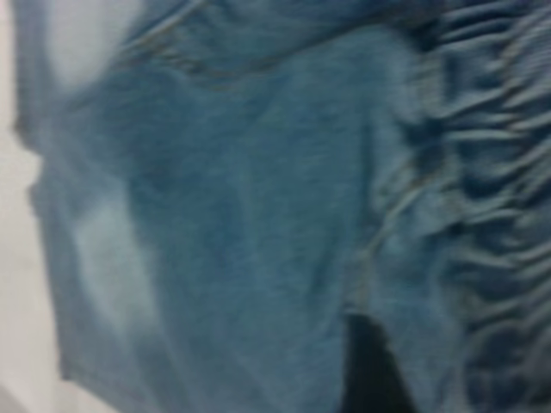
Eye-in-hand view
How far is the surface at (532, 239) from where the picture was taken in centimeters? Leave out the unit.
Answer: 15.0
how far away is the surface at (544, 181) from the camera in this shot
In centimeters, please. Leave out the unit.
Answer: 14.5
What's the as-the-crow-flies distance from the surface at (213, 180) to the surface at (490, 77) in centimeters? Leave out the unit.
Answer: 13.9
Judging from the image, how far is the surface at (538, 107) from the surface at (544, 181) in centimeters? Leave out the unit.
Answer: 2.0
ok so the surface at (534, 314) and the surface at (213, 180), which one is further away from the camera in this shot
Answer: surface at (213, 180)
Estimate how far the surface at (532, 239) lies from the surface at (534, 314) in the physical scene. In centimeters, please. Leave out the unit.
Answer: 2.2
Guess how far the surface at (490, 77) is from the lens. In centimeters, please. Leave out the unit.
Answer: 15.2
